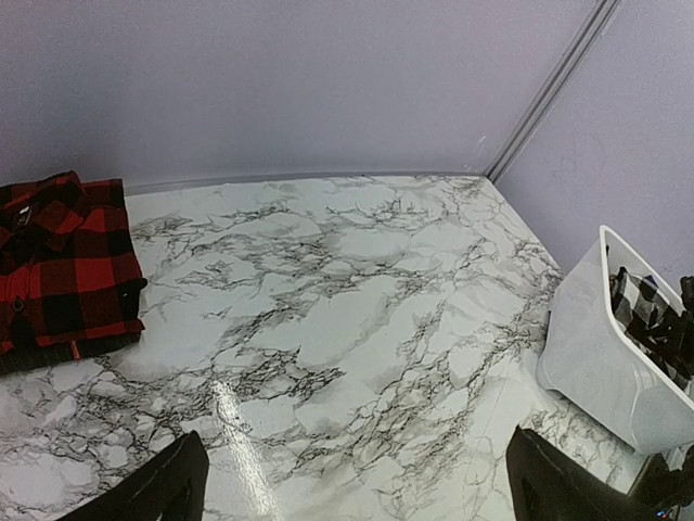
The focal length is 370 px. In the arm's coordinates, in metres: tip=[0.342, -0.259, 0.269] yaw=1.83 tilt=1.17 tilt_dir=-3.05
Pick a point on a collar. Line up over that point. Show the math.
Collar: at (56, 205)
Where the gripper would land: (259, 502)
Offset right in the image ≈ -0.270 m
Offset up in the image ≈ 0.226 m
Image right, in the arm's axes = (cos(yaw), sin(yaw)) = (cos(1.83), sin(1.83)) = (-0.256, 0.967)
Image up, in the arm's axes = (-sin(yaw), cos(yaw)) = (-0.967, -0.256)
Move = offset right × image right + offset up × image up = -0.270 × (-0.256, 0.967) + 0.226 × (-0.967, -0.256) = (-0.149, -0.319) m
Target = tip + move = (0.342, -0.259) + (-0.149, -0.319) = (0.193, -0.578) m
Length of the move = √((-0.149)² + (-0.319)²) = 0.352 m
Already lined up (within 0.02 m)? 0.352 ≥ 0.02, so no
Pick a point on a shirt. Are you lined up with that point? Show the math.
Shirt: at (71, 276)
Where the gripper would land: (259, 502)
Offset right in the image ≈ -0.216 m
Offset up in the image ≈ 0.156 m
Image right, in the arm's axes = (cos(yaw), sin(yaw)) = (cos(1.83), sin(1.83)) = (-0.256, 0.967)
Image up, in the arm's axes = (-sin(yaw), cos(yaw)) = (-0.967, -0.256)
Move = offset right × image right + offset up × image up = -0.216 × (-0.256, 0.967) + 0.156 × (-0.967, -0.256) = (-0.096, -0.249) m
Target = tip + move = (0.342, -0.259) + (-0.096, -0.249) = (0.246, -0.508) m
Length of the move = √((-0.096)² + (-0.249)²) = 0.267 m
Lined up (within 0.02 m)? 0.267 ≥ 0.02, so no
